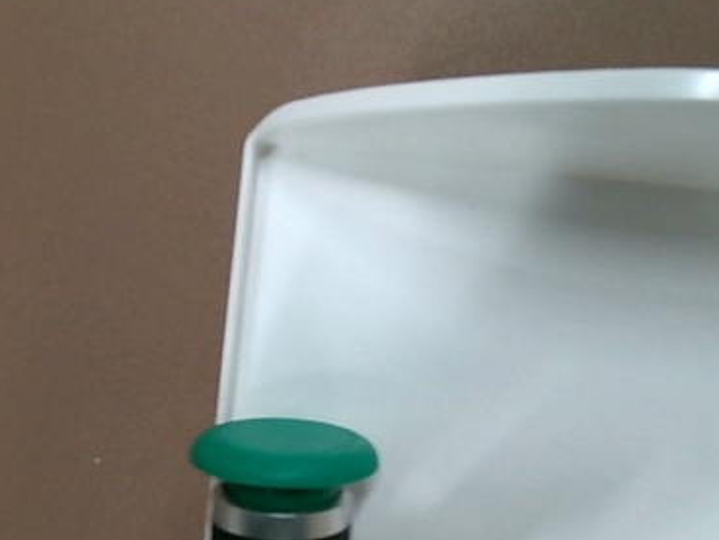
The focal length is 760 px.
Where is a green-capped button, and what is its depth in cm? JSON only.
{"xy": [287, 462], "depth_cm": 14.3}
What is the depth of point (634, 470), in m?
0.204
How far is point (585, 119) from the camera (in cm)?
15.3
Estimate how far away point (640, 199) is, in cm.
19.6
